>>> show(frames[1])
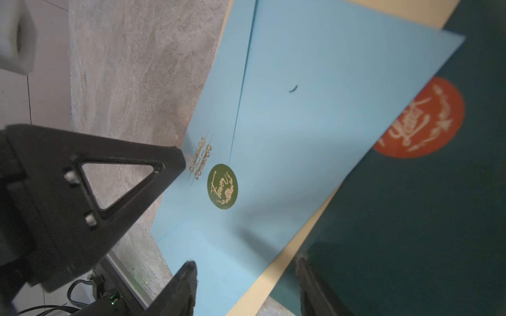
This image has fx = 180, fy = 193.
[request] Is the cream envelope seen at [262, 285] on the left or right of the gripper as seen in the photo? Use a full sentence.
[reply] The cream envelope seen at [262, 285] lies to the gripper's right.
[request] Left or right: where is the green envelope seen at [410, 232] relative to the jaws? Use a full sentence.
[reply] Relative to the gripper, the green envelope seen at [410, 232] is on the right.
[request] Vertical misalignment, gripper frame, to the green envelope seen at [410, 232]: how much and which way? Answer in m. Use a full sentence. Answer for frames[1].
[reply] In the end effector's frame, the green envelope seen at [410, 232]'s up/down displacement from the approach line is 0.030 m up.
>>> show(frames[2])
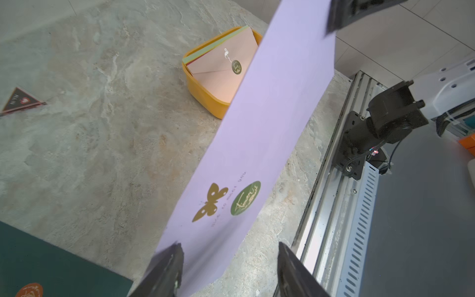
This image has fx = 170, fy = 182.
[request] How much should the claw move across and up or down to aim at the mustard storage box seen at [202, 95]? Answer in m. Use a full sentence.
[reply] Centering the claw on the mustard storage box seen at [202, 95] means moving it 0.061 m left and 0.034 m up.
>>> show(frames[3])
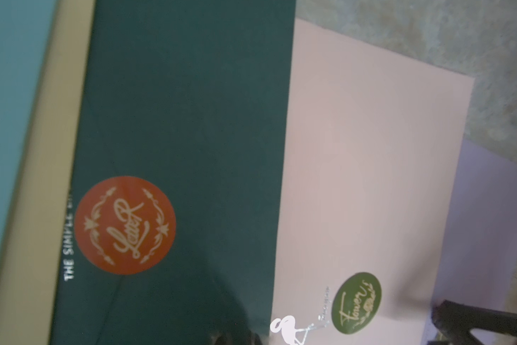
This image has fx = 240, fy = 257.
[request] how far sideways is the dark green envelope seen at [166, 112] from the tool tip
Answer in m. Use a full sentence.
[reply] I need to move sideways to line up with the dark green envelope seen at [166, 112], and the move is 0.024 m left.
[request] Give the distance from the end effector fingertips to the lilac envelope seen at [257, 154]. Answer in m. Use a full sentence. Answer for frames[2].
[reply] The Euclidean distance from the gripper fingertips to the lilac envelope seen at [257, 154] is 0.055 m.
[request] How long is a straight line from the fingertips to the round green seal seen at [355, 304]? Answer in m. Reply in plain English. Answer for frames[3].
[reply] Straight-line range from the fingertips to the round green seal seen at [355, 304]: 0.060 m.
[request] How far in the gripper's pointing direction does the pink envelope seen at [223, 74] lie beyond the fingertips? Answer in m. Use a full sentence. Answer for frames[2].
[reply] Looking down the gripper's axis, the fingertips are behind the pink envelope seen at [223, 74] by 0.336 m.
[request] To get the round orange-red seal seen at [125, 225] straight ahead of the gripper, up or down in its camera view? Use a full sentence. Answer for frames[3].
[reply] Per the wrist feed, pointing the jaws at the round orange-red seal seen at [125, 225] needs a move up.
